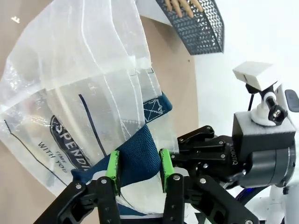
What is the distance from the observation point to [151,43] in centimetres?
52.3

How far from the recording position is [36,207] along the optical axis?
25.1 centimetres

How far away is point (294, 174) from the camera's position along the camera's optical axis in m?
0.125

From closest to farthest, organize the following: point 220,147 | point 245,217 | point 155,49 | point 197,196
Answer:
1. point 245,217
2. point 197,196
3. point 220,147
4. point 155,49

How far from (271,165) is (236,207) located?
9.0cm

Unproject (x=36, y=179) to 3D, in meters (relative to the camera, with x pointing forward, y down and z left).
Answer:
(0.260, 0.116, 0.226)

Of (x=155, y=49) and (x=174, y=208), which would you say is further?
(x=155, y=49)

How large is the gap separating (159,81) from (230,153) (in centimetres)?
44.1

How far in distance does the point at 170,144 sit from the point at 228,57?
97.4 centimetres

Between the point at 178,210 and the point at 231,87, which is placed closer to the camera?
the point at 178,210

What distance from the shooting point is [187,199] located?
9.9 cm

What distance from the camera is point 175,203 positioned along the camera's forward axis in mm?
82

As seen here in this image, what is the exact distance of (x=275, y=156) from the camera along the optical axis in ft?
0.432

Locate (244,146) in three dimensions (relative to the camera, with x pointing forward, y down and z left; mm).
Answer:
(138, 24, -83)

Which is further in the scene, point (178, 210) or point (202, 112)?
point (202, 112)

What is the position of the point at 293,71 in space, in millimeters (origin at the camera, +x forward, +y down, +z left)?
(728, -290, -837)

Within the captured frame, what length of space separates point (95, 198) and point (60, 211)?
2.6 centimetres

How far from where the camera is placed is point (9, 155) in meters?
0.219

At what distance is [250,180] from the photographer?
13.9cm

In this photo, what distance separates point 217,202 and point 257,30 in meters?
1.060

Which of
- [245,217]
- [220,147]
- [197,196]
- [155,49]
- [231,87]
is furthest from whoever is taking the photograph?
[231,87]

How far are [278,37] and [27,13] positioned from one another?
112.2cm

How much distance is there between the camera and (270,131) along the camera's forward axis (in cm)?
12.9
